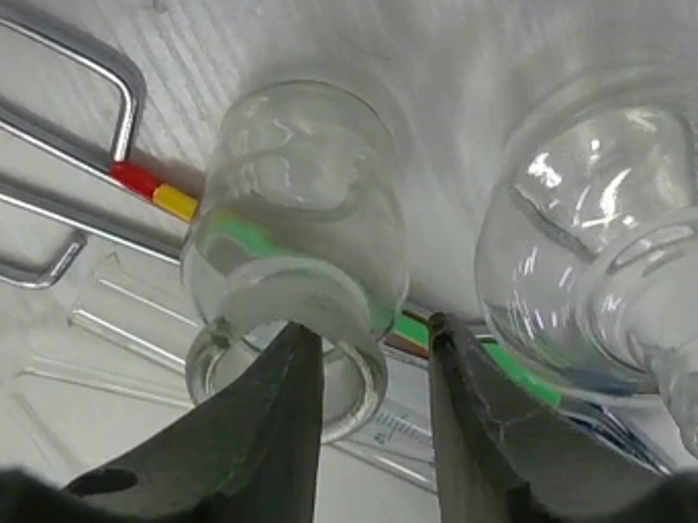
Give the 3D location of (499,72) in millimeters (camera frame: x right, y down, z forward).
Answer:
(36, -45, 186)

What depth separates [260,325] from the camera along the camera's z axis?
5.34 inches

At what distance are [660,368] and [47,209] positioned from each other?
0.502 ft

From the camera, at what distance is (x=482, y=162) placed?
0.201 metres

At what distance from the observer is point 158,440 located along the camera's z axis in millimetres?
90

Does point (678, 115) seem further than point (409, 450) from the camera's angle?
No

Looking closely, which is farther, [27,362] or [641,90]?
[27,362]

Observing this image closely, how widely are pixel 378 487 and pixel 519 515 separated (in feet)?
0.745

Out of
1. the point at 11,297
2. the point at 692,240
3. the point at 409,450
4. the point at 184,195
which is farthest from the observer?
the point at 409,450

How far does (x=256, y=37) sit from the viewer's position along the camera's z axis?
18.2 centimetres

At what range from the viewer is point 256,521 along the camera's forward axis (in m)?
0.072

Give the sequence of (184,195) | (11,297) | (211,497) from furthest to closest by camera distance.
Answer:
1. (11,297)
2. (184,195)
3. (211,497)

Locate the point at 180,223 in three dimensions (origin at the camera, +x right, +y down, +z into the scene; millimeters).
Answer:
(-44, -10, 212)

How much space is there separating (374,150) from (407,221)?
0.098 ft

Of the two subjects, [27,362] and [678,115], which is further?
[27,362]

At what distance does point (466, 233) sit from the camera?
21.4cm

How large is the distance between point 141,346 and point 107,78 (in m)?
0.086

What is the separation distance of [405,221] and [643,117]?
65 mm

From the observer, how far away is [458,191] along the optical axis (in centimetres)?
20.6

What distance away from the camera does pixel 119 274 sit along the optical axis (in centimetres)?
22.3

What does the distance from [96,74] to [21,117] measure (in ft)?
0.076

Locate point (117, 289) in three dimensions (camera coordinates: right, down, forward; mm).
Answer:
(-64, 8, 226)

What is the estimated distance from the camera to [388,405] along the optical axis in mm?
252
